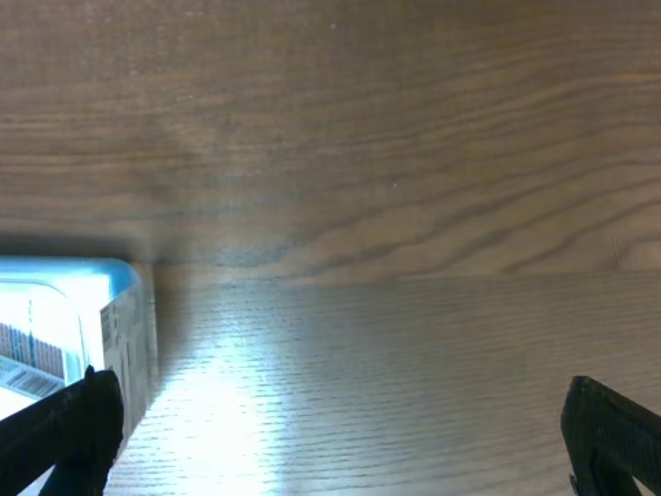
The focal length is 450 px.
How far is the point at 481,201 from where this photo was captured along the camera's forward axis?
0.280 m

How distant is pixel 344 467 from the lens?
1.023 ft

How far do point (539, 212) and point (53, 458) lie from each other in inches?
11.02

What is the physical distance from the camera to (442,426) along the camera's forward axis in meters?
0.307

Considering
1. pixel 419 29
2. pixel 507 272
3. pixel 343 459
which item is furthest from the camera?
pixel 343 459

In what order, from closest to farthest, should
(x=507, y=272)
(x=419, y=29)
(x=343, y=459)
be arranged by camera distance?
1. (x=419, y=29)
2. (x=507, y=272)
3. (x=343, y=459)

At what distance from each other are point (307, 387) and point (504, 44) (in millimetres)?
250

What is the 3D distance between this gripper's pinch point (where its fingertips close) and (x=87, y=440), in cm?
4.9

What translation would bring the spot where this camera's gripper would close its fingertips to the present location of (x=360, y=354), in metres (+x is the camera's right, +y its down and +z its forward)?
(0.018, 0.036, 0.202)

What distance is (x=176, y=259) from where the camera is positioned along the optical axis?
0.285 m

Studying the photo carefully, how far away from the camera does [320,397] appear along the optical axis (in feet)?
0.991

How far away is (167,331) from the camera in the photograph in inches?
11.53

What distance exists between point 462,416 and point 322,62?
0.819 feet

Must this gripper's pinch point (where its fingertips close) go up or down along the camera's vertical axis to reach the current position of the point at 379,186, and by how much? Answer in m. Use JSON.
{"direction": "up", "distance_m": 0.073}

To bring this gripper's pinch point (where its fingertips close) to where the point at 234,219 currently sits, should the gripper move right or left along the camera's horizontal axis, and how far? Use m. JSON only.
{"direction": "left", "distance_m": 0.062}

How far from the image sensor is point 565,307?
293mm

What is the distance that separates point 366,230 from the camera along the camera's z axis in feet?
0.928

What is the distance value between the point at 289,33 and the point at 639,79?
216 millimetres

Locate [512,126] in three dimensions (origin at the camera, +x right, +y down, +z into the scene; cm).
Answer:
(11.3, -7.5, 27.2)

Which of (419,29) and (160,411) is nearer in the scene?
(419,29)

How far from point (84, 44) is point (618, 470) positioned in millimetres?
312

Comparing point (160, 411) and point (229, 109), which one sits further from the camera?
point (160, 411)

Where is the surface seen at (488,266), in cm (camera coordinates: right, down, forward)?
(10.3, 1.2, 28.8)

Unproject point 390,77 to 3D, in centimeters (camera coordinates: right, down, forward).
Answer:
(3.6, -10.2, 26.7)

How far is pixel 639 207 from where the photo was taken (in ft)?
0.925

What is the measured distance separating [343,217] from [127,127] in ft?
0.463
